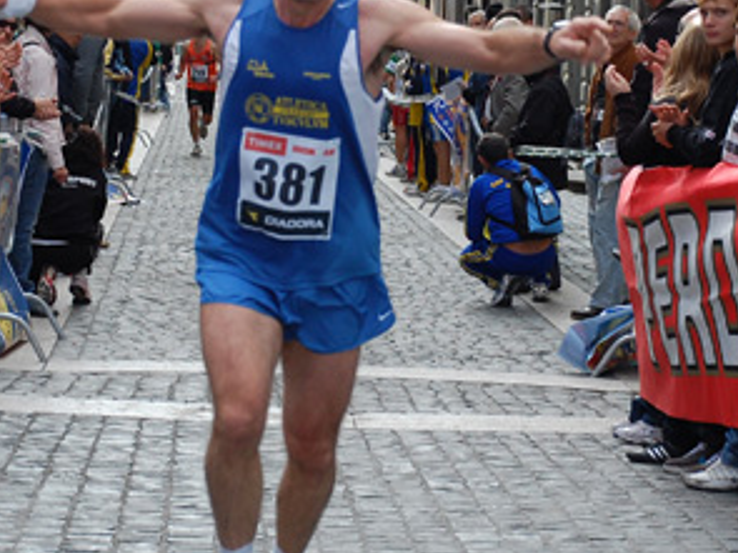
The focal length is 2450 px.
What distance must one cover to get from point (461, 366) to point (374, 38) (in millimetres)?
6152

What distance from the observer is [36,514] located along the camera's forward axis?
775 cm

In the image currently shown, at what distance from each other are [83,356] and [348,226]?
605 cm

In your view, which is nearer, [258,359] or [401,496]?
[258,359]

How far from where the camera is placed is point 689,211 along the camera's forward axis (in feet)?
28.7

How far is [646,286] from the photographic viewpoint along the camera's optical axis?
9122 mm

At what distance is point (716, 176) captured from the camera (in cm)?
857

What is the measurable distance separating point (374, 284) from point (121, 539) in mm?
1732

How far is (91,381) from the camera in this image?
10.9m

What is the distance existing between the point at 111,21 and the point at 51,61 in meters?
7.02

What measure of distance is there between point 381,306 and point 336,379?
242 mm

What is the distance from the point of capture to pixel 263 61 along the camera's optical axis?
585 centimetres

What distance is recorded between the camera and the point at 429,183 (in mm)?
24359

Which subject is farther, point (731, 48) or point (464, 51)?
point (731, 48)

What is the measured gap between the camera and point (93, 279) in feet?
51.0

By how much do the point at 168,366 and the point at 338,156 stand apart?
227 inches

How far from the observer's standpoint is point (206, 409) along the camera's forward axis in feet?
33.3

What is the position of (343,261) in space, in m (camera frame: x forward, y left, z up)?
(5.95, 0.06, 0.04)

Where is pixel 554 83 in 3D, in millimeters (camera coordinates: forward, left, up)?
(15326, -1160, 1207)

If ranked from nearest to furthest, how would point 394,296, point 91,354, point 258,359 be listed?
point 258,359
point 91,354
point 394,296

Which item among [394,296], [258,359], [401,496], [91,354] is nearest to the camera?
[258,359]

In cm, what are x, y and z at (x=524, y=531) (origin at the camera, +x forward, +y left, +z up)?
(776, -49, -81)

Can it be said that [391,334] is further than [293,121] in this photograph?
Yes
